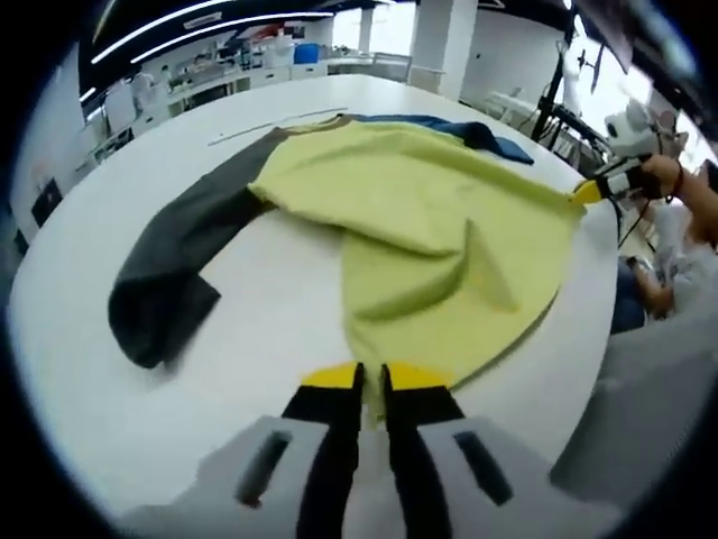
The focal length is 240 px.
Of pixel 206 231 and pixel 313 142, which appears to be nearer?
pixel 206 231

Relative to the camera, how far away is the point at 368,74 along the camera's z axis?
220.2 cm

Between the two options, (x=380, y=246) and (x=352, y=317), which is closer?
(x=352, y=317)

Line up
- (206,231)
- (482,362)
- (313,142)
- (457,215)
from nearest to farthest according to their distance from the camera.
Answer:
(482,362) → (206,231) → (457,215) → (313,142)

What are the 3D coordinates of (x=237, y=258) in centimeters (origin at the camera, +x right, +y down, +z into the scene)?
(-10.4, -0.5, 16.6)

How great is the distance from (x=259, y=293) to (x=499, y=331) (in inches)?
6.60

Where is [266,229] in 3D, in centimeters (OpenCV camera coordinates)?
(-8.8, -3.0, 18.7)

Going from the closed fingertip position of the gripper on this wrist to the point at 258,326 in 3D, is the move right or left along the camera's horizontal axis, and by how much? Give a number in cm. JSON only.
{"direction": "left", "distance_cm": 6.8}

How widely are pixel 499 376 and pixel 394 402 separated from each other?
0.288 ft

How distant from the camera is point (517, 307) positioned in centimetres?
15.4

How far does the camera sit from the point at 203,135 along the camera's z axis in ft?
1.145

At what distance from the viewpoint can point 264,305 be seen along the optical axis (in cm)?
14.4

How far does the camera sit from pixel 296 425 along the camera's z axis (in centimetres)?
6.2

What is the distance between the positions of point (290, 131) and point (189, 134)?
326mm

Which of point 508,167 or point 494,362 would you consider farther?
point 508,167

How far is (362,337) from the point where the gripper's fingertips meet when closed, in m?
0.014

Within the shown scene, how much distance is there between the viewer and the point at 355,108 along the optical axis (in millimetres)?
431

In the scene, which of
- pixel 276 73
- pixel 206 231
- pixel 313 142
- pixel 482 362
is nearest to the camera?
pixel 482 362

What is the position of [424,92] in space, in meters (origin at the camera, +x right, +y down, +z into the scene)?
(0.195, -0.607, 0.661)

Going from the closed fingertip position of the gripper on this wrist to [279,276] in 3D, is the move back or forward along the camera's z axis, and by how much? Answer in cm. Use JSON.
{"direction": "forward", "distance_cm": 3.5}

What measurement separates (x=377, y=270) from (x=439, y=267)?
0.044 metres

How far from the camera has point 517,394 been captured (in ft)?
0.374

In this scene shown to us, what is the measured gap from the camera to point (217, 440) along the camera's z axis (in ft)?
0.281

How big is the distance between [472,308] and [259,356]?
0.144m

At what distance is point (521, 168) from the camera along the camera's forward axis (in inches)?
12.68

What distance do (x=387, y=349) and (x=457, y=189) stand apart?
0.194 m

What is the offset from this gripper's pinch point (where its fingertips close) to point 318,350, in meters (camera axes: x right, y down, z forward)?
(-0.027, 0.000, 0.005)
